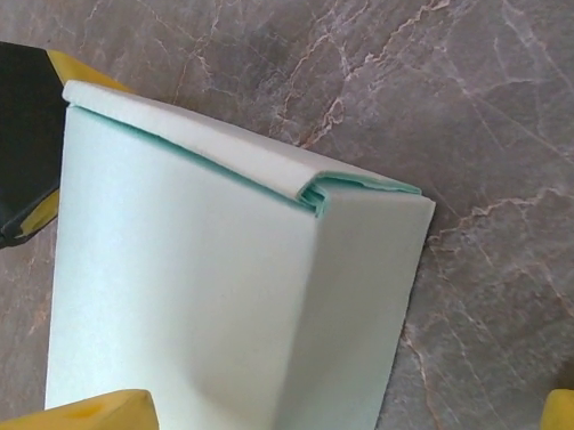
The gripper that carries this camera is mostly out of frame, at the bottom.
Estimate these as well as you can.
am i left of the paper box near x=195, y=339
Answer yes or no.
No.
